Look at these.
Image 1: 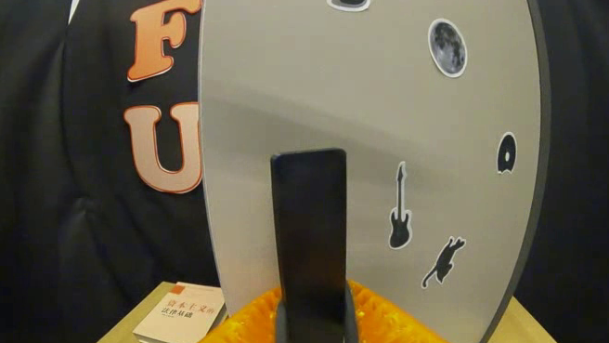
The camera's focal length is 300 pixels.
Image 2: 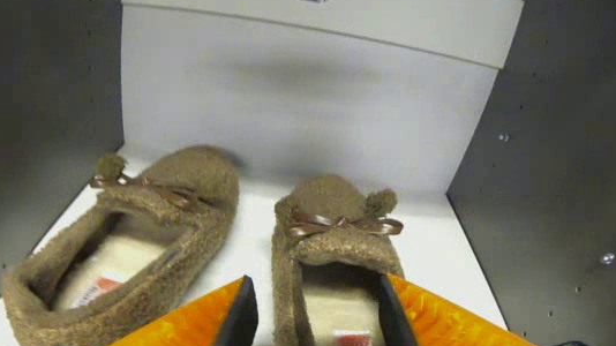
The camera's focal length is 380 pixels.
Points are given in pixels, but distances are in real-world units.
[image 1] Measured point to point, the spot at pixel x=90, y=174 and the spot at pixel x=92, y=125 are 18 centimeters apart.
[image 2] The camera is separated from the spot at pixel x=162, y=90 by 32 centimeters.
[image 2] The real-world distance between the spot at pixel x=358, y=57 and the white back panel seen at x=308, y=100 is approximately 6 centimeters.
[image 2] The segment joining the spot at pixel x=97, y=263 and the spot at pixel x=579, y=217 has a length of 29 centimeters.
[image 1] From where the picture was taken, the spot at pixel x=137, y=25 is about 75 centimeters away.
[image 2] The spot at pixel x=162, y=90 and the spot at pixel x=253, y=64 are 9 centimeters apart.
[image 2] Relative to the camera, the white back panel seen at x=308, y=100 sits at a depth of 32 centimeters.
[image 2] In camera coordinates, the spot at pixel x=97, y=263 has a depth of 19 centimeters.
